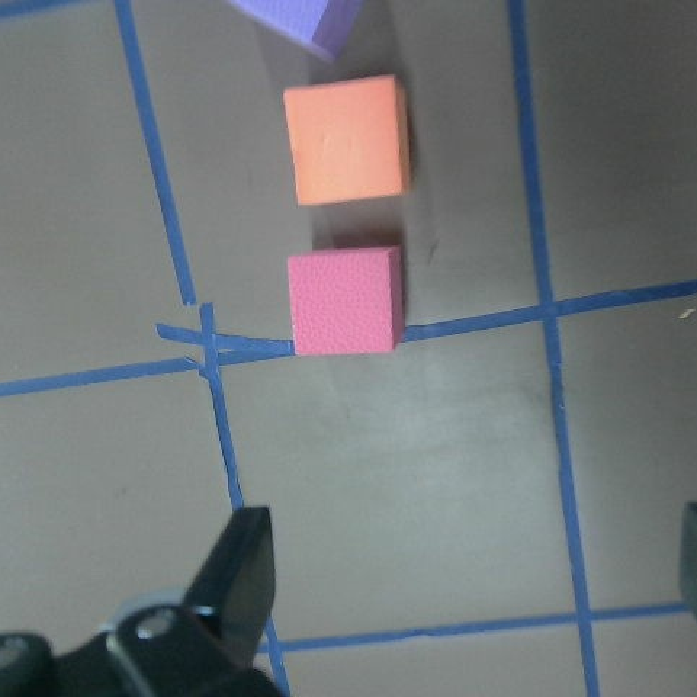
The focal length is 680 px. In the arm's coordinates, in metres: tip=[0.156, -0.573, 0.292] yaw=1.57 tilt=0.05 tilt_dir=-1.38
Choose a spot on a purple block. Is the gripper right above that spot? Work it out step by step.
Purple block: at (318, 25)
Where the gripper would land: (479, 308)
Error right in the picture ≈ -0.084 m
Error up in the picture ≈ 0.162 m
Picture right, in the arm's axes = (cos(yaw), sin(yaw)) = (cos(1.57), sin(1.57)) = (0.001, 1.000)
Picture up, in the arm's axes = (-sin(yaw), cos(yaw)) = (-1.000, 0.001)
Move = error right · picture right + error up · picture up = -0.084 · (0.001, 1.000) + 0.162 · (-1.000, 0.001) = (-0.162, -0.084) m
Target = tip + move = (0.156, -0.573) + (-0.162, -0.084) = (-0.006, -0.657) m
Length of the move = √((-0.162)² + (-0.084)²) = 0.182 m
Lined up (within 0.02 m)? 0.182 ≥ 0.02, so no
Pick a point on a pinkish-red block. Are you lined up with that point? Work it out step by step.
Pinkish-red block: at (347, 301)
Where the gripper would land: (479, 308)
Error right in the picture ≈ -0.076 m
Error up in the picture ≈ 0.014 m
Picture right, in the arm's axes = (cos(yaw), sin(yaw)) = (cos(1.57), sin(1.57)) = (0.001, 1.000)
Picture up, in the arm's axes = (-sin(yaw), cos(yaw)) = (-1.000, 0.001)
Move = error right · picture right + error up · picture up = -0.076 · (0.001, 1.000) + 0.014 · (-1.000, 0.001) = (-0.014, -0.076) m
Target = tip + move = (0.156, -0.573) + (-0.014, -0.076) = (0.142, -0.649) m
Length of the move = √((-0.014)² + (-0.076)²) = 0.077 m
Lined up (within 0.02 m)? 0.077 ≥ 0.02, so no
